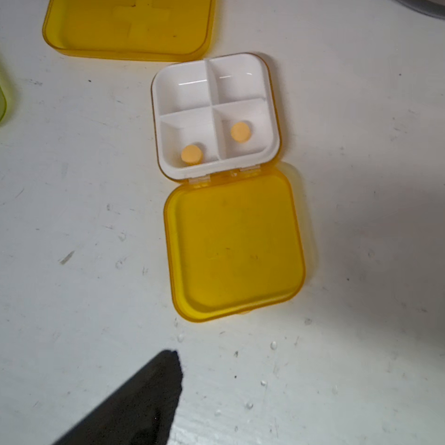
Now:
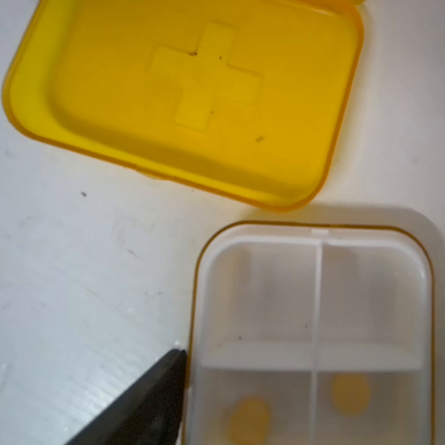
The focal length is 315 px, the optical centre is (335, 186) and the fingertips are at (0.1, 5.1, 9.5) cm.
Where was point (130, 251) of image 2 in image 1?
[118, 101]
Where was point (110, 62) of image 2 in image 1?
[91, 19]
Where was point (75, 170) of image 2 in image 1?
[83, 71]
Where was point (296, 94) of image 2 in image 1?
[188, 12]
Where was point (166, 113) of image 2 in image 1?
[124, 35]
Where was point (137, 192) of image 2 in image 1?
[117, 74]
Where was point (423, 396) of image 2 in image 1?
[269, 109]
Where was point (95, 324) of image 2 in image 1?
[107, 137]
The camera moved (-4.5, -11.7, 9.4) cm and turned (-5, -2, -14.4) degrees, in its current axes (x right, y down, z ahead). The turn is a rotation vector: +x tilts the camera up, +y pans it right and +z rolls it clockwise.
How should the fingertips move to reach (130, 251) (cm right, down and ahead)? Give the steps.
In image 1: (118, 101)
Lens distortion: small
Corrected for the turn = (118, 101) rotated by (5, 2, 14.4) degrees = (158, 22)
Parallax in y = 22 - 251 = -229 px
Pixels from centre = 22 - 186 = -164 px
Depth = (focal length * move down - pixels from centre * move ahead) / parallax = (315 * (-11.7) - (-164) * 9.4) / (-229) = (-3685.5 - (-1541.6)) / (-229) = -2143.9 / (-229) = 9.4 cm
Right of the camera = (x - centre x) * depth / focal length = (130 - 335) * 9.4 / 315 = -6.1 cm
Down from the camera = (y - centre y) * depth / focal length = (251 - 186) * 9.4 / 315 = 1.9 cm
Offset = (right, down, depth) - fingertips = (-6.1, 1.9, 9.4) - (0.1, 5.1, 9.5) = (-6.2, -3.2, -0.1) cm
Is that point where the fingertips would close? no
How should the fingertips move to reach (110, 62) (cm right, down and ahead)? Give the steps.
In image 1: (91, 19)
Lens distortion: small, but non-square pixels can throw off triangulation
Depth by eye: about 10.5 cm
Right of the camera: about -7.5 cm
Down from the camera: about -3.8 cm
Offset = (right, down, depth) - fingertips = (-7.5, -3.8, 10.5) - (0.1, 5.1, 9.5) = (-7.6, -8.9, 1.0) cm
Is that point where the fingertips would close? no
